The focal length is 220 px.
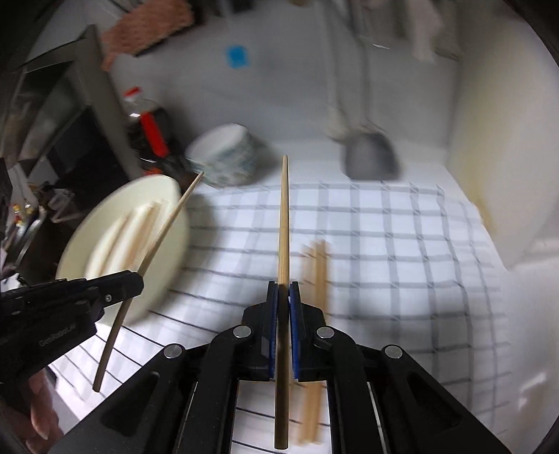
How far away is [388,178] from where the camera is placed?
331 mm

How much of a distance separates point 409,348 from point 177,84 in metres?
0.570

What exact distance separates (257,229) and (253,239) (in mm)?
18

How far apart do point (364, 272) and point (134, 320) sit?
0.321 m

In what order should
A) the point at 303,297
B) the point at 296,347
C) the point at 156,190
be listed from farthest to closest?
the point at 156,190 → the point at 303,297 → the point at 296,347

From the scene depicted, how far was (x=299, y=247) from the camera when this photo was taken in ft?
0.937

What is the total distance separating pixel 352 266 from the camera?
25.1 centimetres

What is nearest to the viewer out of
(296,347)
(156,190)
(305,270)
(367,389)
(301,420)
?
(367,389)

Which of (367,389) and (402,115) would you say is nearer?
(367,389)

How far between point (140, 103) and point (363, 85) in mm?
413

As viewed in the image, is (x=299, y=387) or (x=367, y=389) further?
(x=299, y=387)

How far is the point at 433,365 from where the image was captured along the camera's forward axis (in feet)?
0.478

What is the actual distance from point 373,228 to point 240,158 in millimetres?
241

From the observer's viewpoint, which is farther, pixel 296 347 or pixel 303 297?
pixel 303 297

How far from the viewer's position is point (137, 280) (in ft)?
0.457

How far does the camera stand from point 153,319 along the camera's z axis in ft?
0.799

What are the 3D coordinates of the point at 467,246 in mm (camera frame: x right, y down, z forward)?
(268, 24, 226)

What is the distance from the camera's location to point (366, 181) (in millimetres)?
331

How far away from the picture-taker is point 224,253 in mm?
304

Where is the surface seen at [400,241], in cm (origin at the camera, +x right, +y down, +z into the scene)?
(16.1, 1.8, 25.9)

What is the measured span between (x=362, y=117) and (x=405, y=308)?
0.330 meters

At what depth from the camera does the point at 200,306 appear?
0.250 meters

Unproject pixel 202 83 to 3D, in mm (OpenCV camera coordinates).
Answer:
(-151, -287, 345)
